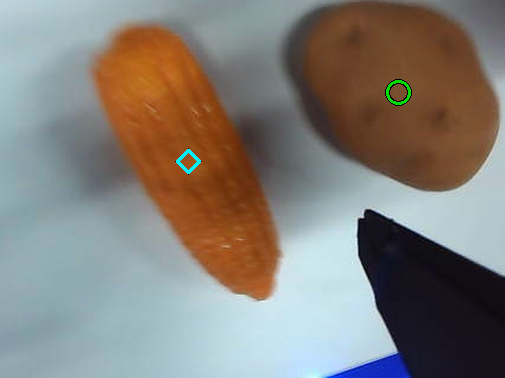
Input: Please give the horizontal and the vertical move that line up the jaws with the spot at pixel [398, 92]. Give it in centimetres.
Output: Right: 8.4 centimetres, up: 1.0 centimetres
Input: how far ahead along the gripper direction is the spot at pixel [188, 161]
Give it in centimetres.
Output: About 8.2 centimetres
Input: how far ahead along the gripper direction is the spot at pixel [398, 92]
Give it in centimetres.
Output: About 8.2 centimetres
